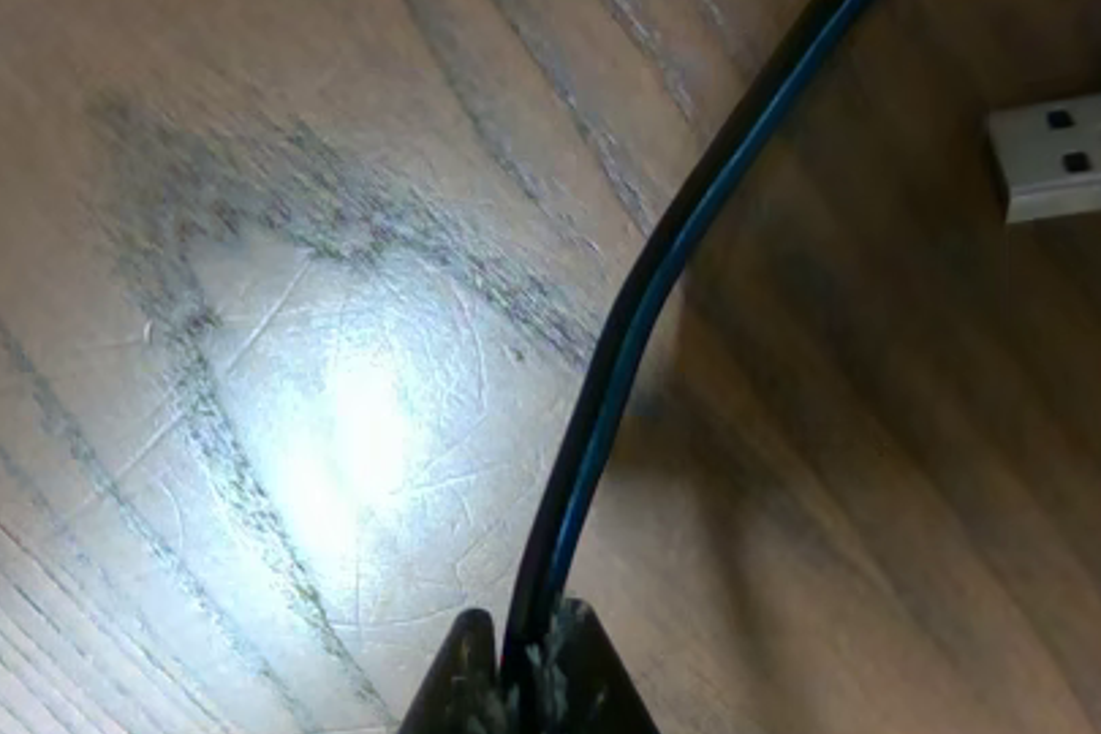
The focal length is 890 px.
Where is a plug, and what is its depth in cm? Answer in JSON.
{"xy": [1069, 142], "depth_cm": 8.8}
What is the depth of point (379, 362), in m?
0.12
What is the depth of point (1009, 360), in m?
0.10
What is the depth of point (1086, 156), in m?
0.09
